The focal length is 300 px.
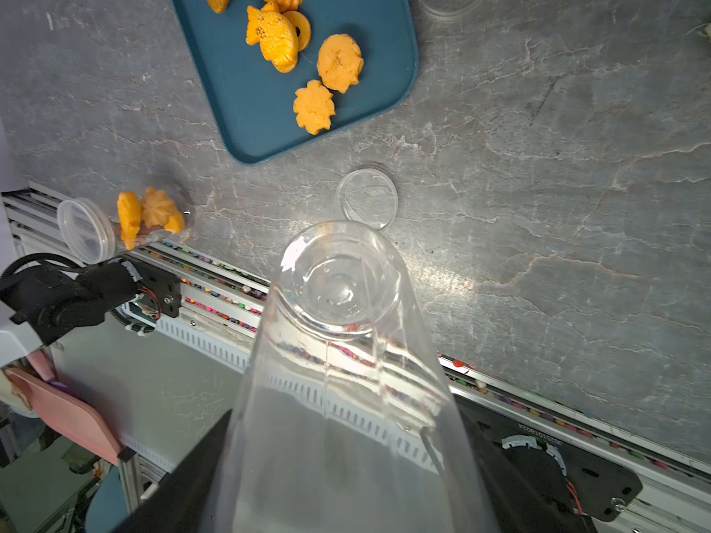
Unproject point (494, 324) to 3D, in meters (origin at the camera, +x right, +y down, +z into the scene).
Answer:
(0.143, 0.056, 0.320)

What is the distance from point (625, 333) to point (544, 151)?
17.3 centimetres

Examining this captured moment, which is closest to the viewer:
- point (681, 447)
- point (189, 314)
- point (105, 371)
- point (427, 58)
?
point (427, 58)

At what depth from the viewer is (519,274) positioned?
11.61 inches

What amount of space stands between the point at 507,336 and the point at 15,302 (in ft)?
1.848

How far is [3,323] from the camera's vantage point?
31.6cm

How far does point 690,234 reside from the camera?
24.7 cm

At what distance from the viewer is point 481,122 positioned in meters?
0.259

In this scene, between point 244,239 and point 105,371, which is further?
point 105,371

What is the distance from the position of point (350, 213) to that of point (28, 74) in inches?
20.21

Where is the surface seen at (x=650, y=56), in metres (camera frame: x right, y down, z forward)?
(0.207, -0.138, 0.218)

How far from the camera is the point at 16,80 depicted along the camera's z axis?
40.9cm

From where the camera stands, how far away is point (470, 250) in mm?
300

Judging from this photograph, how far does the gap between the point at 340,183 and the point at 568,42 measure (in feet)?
0.681

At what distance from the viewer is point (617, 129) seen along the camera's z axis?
0.237 meters

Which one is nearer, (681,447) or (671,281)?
(671,281)

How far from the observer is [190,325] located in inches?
18.40
